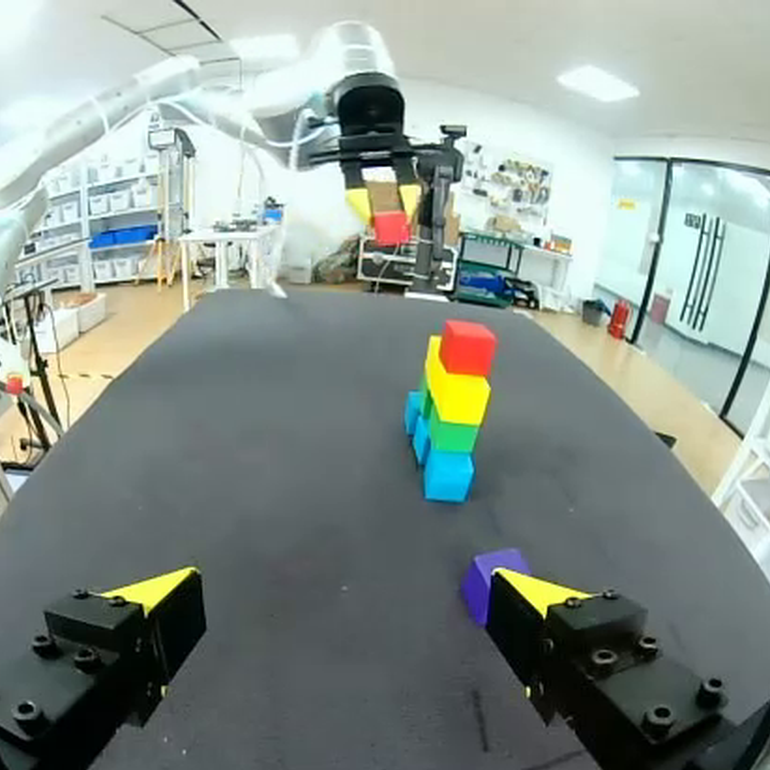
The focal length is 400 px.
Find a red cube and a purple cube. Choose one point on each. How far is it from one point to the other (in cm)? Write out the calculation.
Red cube: at (467, 345), depth ≈ 25.2 cm
Purple cube: at (474, 589), depth ≈ 20.6 cm
Offset in the image plane ≈ 14.7 cm
Depth offset = 25.2 - 20.6 = 4.6 cm
Distance = √(offset in the image plane² + depth offset²) = √(14.7² + 4.6²) = 15.4 cm
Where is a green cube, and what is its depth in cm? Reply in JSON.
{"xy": [450, 439], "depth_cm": 27.8}
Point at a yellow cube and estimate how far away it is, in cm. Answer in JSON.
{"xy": [458, 394], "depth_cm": 25.9}
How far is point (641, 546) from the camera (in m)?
0.255
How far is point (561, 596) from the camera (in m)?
0.079
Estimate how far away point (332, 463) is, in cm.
31.6
